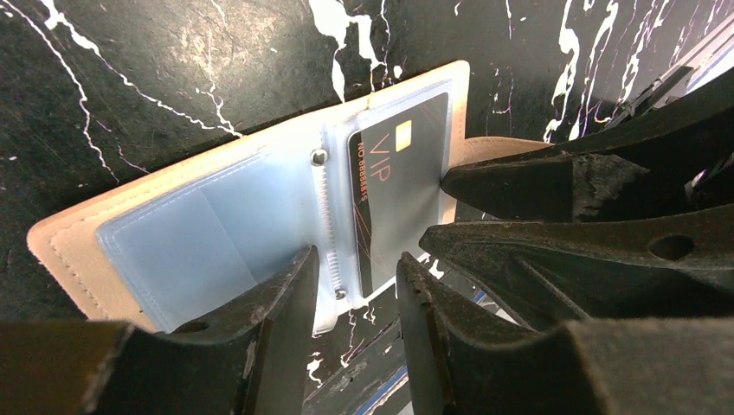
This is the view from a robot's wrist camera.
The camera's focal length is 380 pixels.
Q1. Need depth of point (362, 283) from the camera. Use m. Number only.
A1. 0.173

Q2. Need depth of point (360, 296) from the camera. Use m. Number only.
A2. 0.179

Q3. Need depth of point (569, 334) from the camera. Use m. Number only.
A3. 0.033

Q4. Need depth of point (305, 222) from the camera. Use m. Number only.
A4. 0.138

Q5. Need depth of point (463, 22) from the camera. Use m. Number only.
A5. 0.148

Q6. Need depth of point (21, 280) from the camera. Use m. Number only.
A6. 0.092

